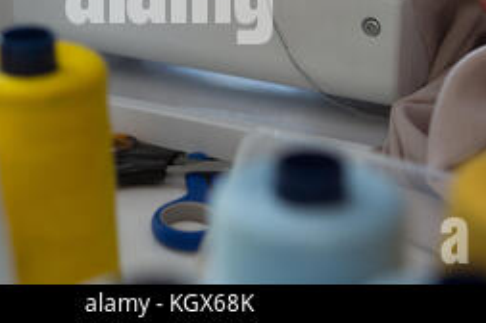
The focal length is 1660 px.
distance camera the thread spool at 48,150
In millimeters, please. Number only. 612
